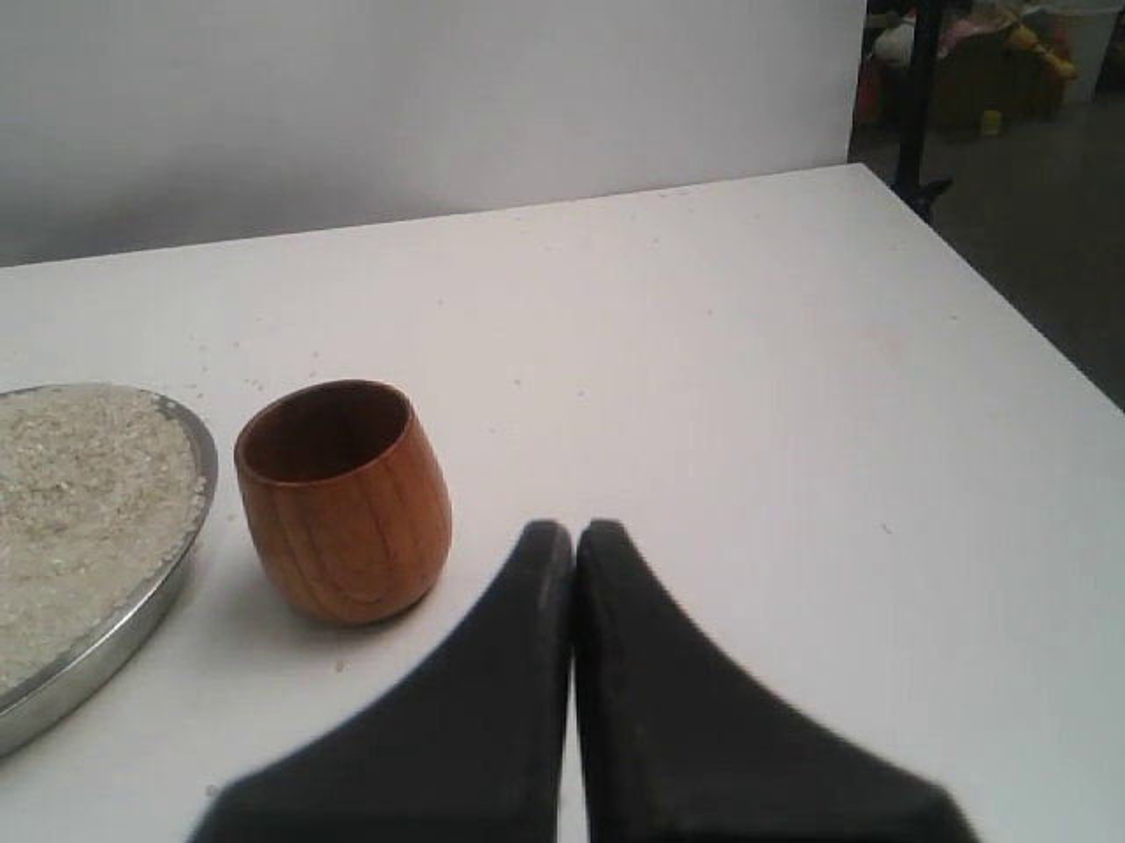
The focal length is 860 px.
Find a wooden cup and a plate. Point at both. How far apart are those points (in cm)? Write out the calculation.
Wooden cup: at (347, 503), depth ≈ 30.8 cm
Plate: at (109, 654), depth ≈ 32.6 cm
Difference in the image plane ≈ 10.9 cm
Depth difference = 32.6 - 30.8 = 1.8 cm
Straight-line distance = √(difference in the image plane² + depth difference²) = √(10.9² + 1.8²) = 11.0 cm
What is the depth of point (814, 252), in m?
0.58
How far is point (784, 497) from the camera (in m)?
0.39
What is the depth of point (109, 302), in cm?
62.0
